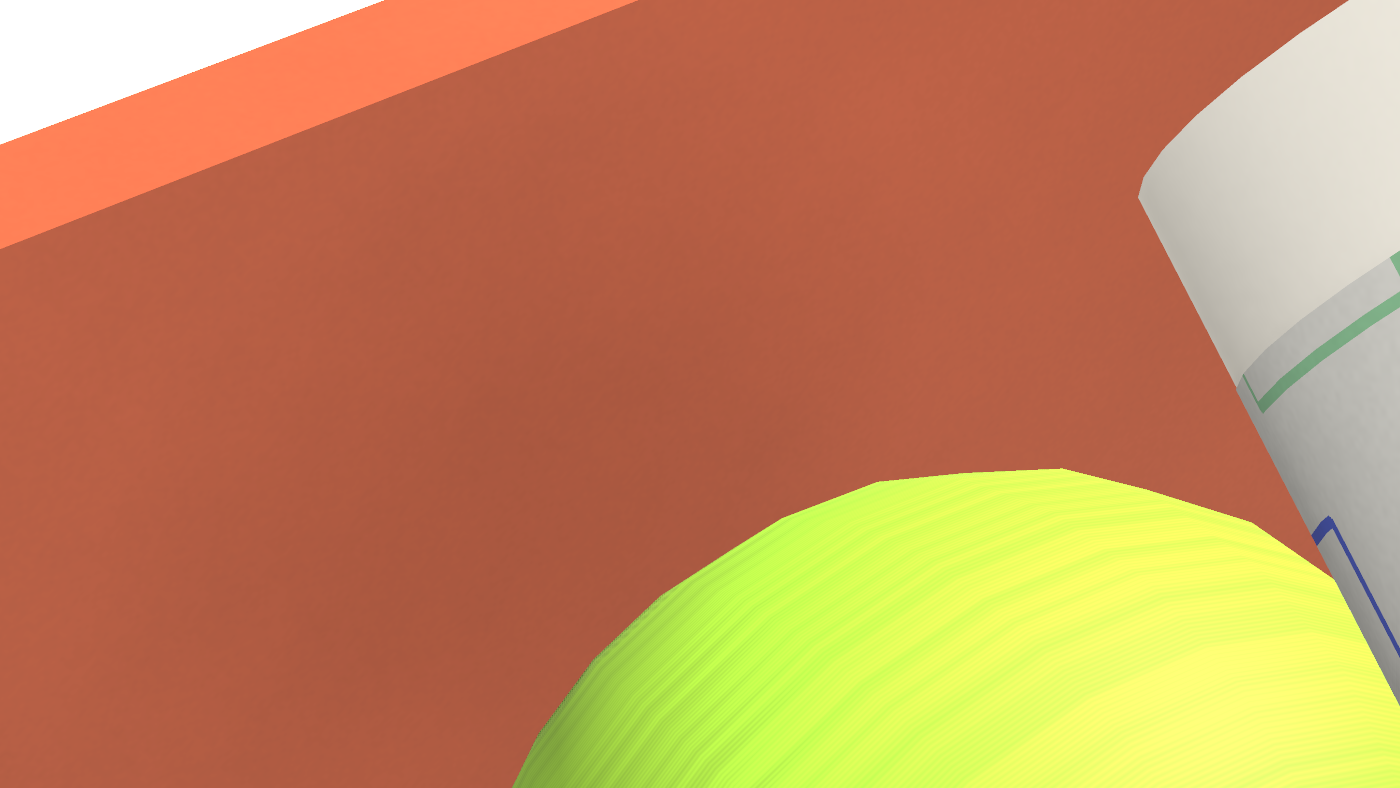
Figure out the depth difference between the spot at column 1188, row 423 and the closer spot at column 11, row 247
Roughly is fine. 109 millimetres.
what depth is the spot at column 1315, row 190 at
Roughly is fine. 235 millimetres.
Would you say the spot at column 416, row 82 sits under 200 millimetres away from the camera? No.
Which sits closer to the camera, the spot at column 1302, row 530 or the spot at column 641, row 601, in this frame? The spot at column 641, row 601.
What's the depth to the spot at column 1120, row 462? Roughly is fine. 374 millimetres.
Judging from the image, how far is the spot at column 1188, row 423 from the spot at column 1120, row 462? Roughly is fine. 9 millimetres.
